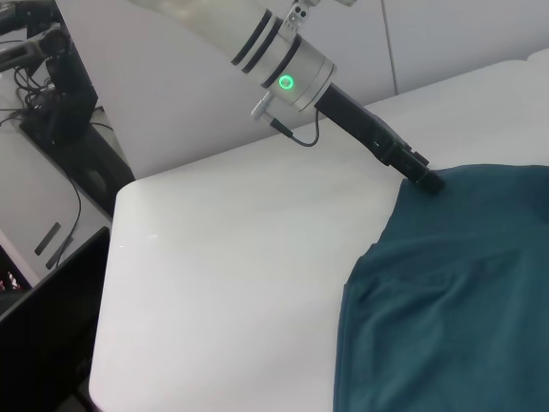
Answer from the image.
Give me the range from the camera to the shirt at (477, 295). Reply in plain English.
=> About 0.439 m.
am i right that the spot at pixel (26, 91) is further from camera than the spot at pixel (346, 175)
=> Yes.
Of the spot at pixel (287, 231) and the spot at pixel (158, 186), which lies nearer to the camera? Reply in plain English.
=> Should be the spot at pixel (287, 231).
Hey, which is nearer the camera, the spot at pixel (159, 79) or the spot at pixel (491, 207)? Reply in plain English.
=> Should be the spot at pixel (491, 207).
